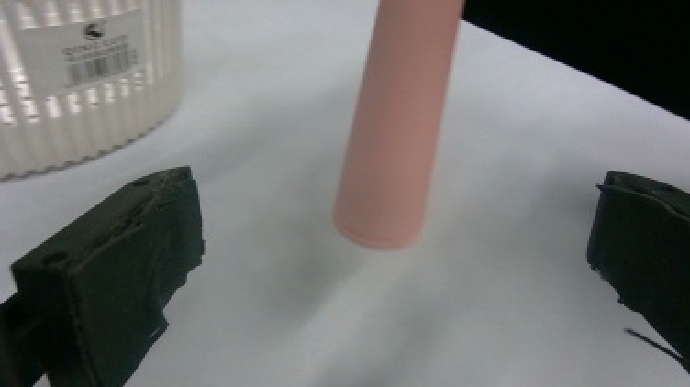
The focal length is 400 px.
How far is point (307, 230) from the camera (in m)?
0.197
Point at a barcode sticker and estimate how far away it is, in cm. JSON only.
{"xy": [76, 54], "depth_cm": 16.1}
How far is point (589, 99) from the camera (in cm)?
41.8
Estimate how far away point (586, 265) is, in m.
0.225
